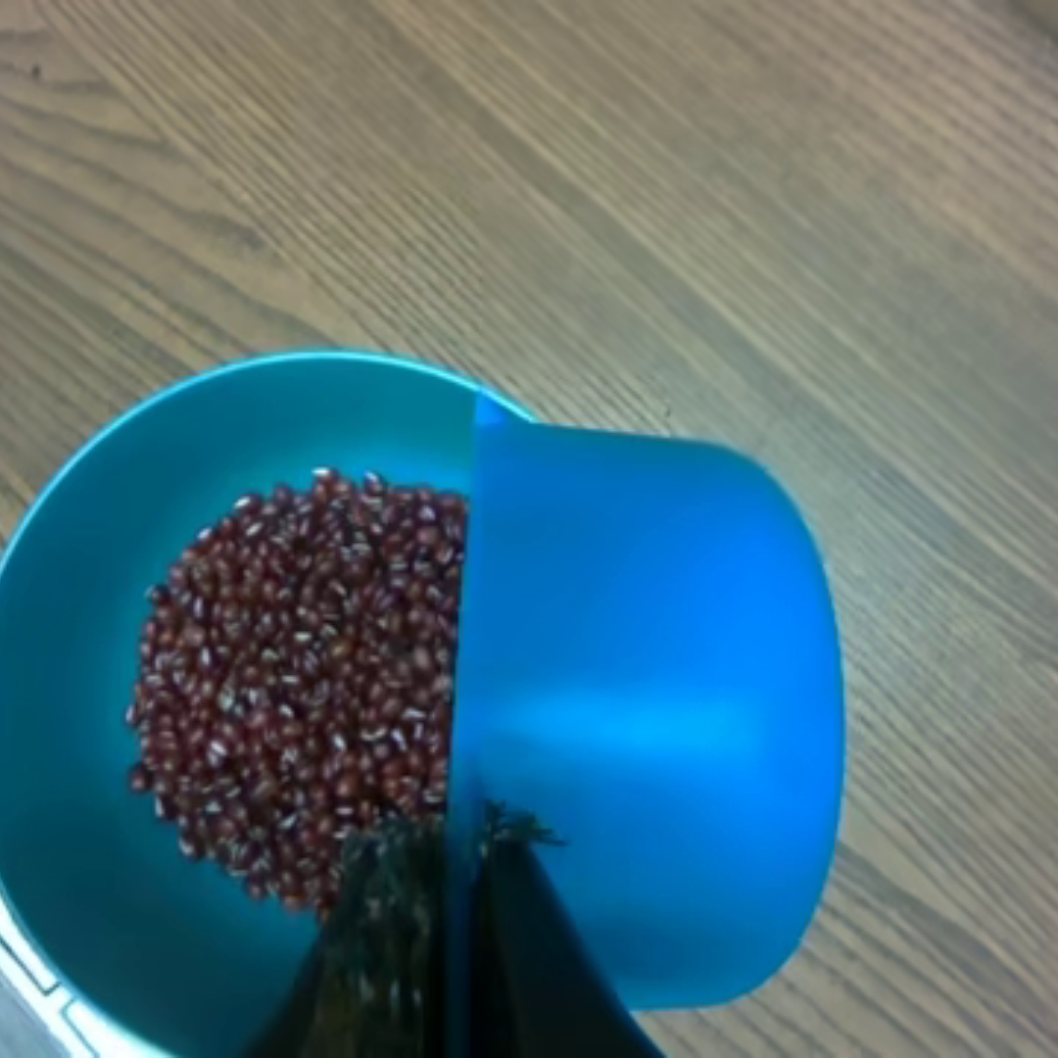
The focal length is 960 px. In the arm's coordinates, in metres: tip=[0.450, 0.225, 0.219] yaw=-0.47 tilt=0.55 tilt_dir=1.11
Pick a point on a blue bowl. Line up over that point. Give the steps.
Blue bowl: at (177, 953)
Going straight down, the gripper lands at: (478, 715)
Offset right in the picture ≈ -0.076 m
Offset up in the picture ≈ -0.055 m
Picture right, in the arm's axes = (cos(yaw), sin(yaw)) = (cos(-0.47), sin(-0.47)) = (0.892, -0.453)
Picture up, in the arm's axes = (-sin(yaw), cos(yaw)) = (0.453, 0.892)
Move = offset right × picture right + offset up × picture up = -0.076 × (0.892, -0.453) + (-0.055) × (0.453, 0.892) = (-0.093, -0.015) m
Goal = tip + move = (0.450, 0.225) + (-0.093, -0.015) = (0.357, 0.210) m
Length of the move = √((-0.093)² + (-0.015)²) = 0.094 m
Already lined up (within 0.02 m)? 0.094 ≥ 0.02, so no
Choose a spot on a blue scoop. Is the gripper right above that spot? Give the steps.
Blue scoop: at (648, 659)
Going straight down, the gripper lands at: (478, 715)
Offset right in the picture ≈ 0.017 m
Offset up in the picture ≈ 0.021 m
Picture right, in the arm's axes = (cos(yaw), sin(yaw)) = (cos(-0.47), sin(-0.47)) = (0.892, -0.453)
Picture up, in the arm's axes = (-sin(yaw), cos(yaw)) = (0.453, 0.892)
Move = offset right × picture right + offset up × picture up = 0.017 × (0.892, -0.453) + 0.021 × (0.453, 0.892) = (0.025, 0.011) m
Goal = tip + move = (0.450, 0.225) + (0.025, 0.011) = (0.475, 0.236) m
Length of the move = √(0.025² + 0.011²) = 0.027 m
Lined up (within 0.02 m)? 0.027 ≥ 0.02, so no
